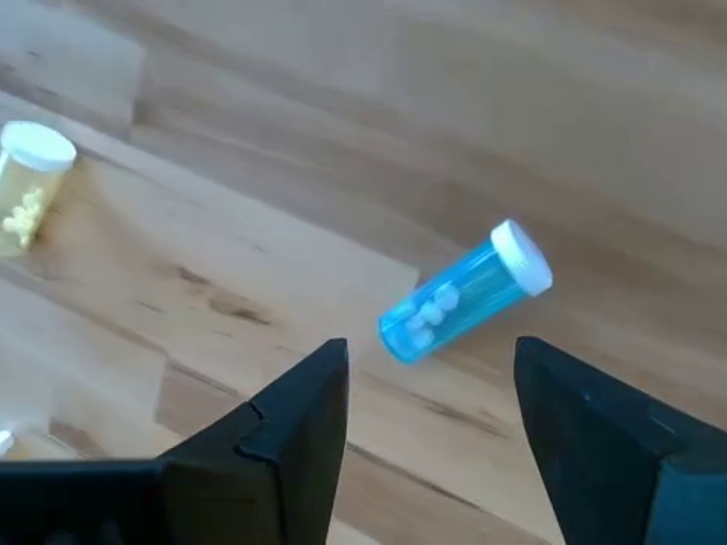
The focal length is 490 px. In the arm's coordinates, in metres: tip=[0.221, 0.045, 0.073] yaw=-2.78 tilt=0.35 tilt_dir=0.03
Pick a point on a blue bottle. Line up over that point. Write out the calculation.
Blue bottle: at (462, 294)
Spot straight below the gripper: (485, 282)
Gap right in the image ≈ -0.008 m
Gap up in the image ≈ -0.005 m
Image right, in the arm's axes = (cos(yaw), sin(yaw)) = (cos(-2.78), sin(-2.78)) = (-0.935, -0.354)
Image up, in the arm's axes = (-sin(yaw), cos(yaw)) = (0.354, -0.935)
Move = gap right × image right + gap up × image up = -0.008 × (-0.935, -0.354) + (-0.005) × (0.354, -0.935) = (0.006, 0.008) m
Goal = tip + move = (0.221, 0.045) + (0.006, 0.008) = (0.227, 0.053) m
Distance to move = √(0.006² + 0.008²) = 0.010 m
Lined up before moving (within 0.02 m)? 0.010 < 0.02, so yes
